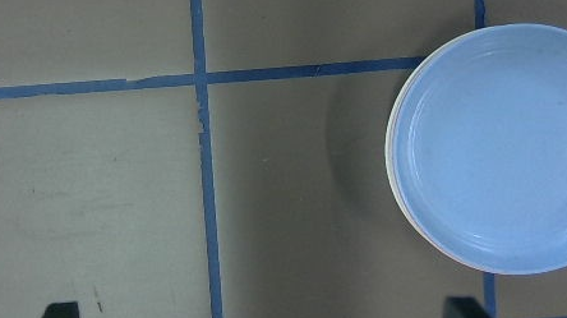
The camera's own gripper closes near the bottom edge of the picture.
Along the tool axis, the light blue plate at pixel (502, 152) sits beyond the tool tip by 34.6 cm.
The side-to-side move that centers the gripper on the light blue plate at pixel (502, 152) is 23.7 cm right.
